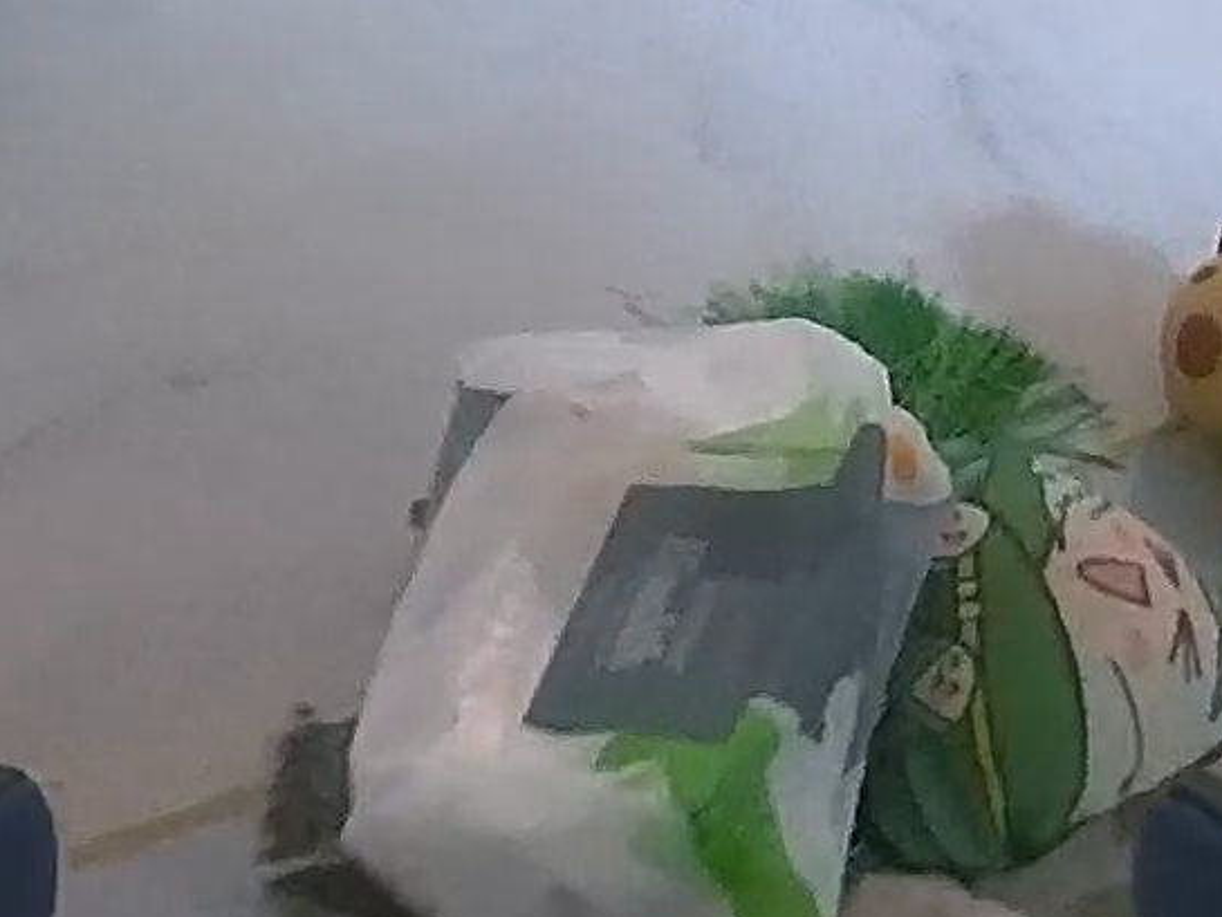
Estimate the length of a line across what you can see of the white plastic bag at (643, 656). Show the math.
True size ≈ 6.4 cm
Endpoints: (407, 594), (876, 718)
Size in pixels = √((876 − 407)² + (718 − 594)²) = 485 px
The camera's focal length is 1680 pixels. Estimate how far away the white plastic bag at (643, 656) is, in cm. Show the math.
Depth = focal length × true size / size in pixels = 1680 × 6.4 / 485 = 22.2 cm
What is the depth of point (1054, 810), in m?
0.23
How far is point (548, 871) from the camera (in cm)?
18.6
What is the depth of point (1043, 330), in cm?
33.1
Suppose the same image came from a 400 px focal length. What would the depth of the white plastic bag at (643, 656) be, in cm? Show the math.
Depth = focal length × true size / size in pixels = 400 × 6.4 / 485 = 5.3 cm
